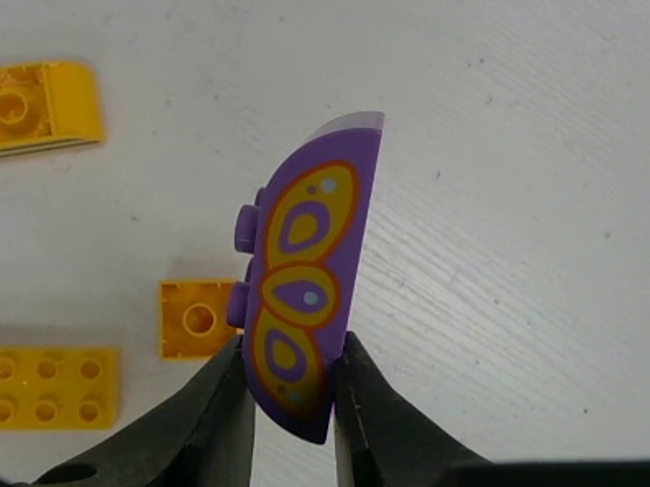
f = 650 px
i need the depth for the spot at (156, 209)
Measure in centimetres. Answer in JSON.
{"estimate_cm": 27.8}
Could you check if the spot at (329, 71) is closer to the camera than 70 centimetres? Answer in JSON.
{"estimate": true}
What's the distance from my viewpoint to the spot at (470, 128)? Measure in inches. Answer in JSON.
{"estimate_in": 12.0}
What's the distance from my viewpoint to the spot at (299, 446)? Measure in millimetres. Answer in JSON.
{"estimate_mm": 278}
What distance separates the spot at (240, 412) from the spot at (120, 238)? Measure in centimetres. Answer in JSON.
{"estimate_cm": 16.7}
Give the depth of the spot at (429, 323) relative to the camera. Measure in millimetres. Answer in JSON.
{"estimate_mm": 292}
